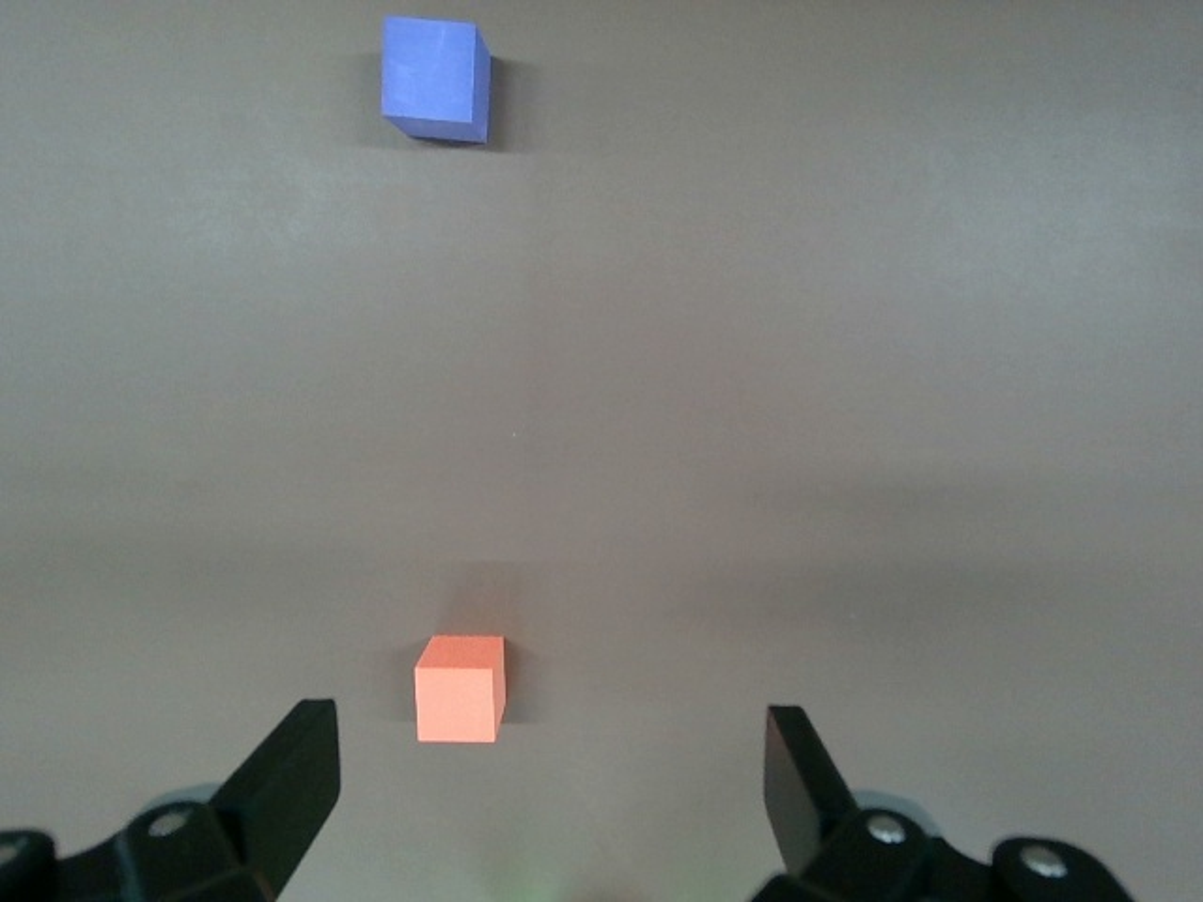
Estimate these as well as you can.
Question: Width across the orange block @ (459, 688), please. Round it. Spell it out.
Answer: Seven centimetres.

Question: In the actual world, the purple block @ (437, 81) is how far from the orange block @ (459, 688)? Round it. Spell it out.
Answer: Forty-three centimetres.

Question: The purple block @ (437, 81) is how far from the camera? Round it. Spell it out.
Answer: Forty-seven centimetres.

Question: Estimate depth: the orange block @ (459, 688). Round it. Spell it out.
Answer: Fifty-six centimetres.

